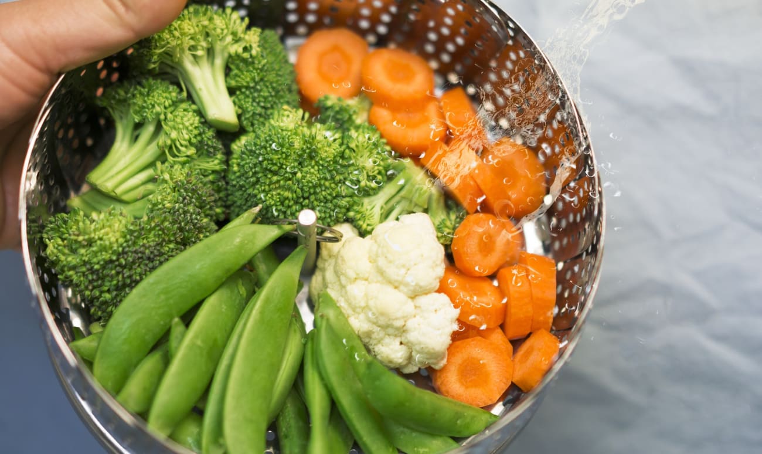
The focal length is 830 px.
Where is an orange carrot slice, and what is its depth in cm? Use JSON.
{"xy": [510, 179], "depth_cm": 27.2}
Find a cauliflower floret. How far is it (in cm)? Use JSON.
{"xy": [391, 291], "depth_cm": 25.6}
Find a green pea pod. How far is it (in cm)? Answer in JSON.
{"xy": [172, 296], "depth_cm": 23.5}
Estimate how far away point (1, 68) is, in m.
0.250
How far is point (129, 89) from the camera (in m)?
0.266
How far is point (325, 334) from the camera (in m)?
0.233
